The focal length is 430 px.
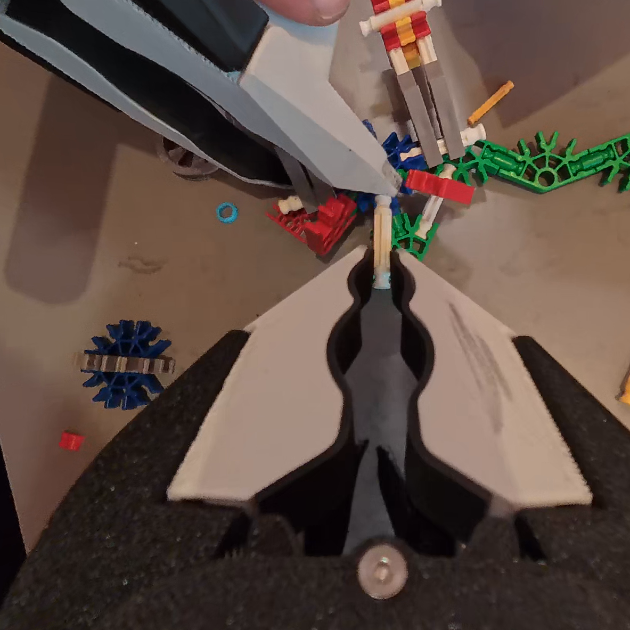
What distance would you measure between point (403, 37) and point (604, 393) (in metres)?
0.16

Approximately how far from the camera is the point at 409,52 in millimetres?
155

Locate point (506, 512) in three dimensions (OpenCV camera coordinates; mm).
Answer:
(29, 28, 60)

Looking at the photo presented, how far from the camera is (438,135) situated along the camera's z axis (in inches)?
6.12

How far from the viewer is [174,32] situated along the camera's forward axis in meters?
0.09

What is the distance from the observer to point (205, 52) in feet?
0.29

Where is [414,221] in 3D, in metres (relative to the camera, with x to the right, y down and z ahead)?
(0.043, -0.040, 0.171)

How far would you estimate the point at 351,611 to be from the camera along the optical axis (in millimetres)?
50

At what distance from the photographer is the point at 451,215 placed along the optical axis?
17.4cm

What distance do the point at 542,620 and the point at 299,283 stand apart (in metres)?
0.15

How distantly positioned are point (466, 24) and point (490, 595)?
0.728 feet

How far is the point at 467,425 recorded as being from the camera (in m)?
0.07

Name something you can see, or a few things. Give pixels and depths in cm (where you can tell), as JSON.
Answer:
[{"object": "blue connector", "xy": [127, 390], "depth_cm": 19.6}, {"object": "white rod", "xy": [382, 228], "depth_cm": 14.7}, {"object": "green connector chain", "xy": [588, 165]}]

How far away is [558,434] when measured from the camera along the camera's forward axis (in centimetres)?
6.8

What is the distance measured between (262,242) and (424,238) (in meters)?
0.07
